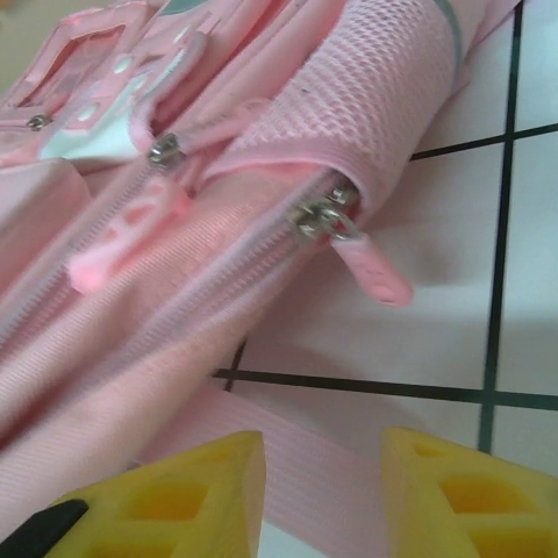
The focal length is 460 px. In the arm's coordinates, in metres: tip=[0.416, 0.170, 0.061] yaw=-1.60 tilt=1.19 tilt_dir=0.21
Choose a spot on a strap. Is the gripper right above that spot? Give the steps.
Strap: pixel (301, 436)
Spot straight below the gripper: (411, 502)
Error right in the image ≈ -0.035 m
Error up in the image ≈ 0.024 m
Image right, in the arm's axes = (cos(yaw), sin(yaw)) = (cos(-1.60), sin(-1.60)) = (-0.029, -1.000)
Image up, in the arm's axes = (-sin(yaw), cos(yaw)) = (1.000, -0.029)
Move = error right * image right + error up * image up = -0.035 * (-0.029, -1.000) + 0.024 * (1.000, -0.029) = (0.025, 0.034) m
Goal = tip + move = (0.416, 0.170) + (0.025, 0.034) = (0.441, 0.204) m
Distance to move = sqrt(0.025^2 + 0.034^2) = 0.042 m
Lined up (within 0.02 m)? 0.042 >= 0.02, so no
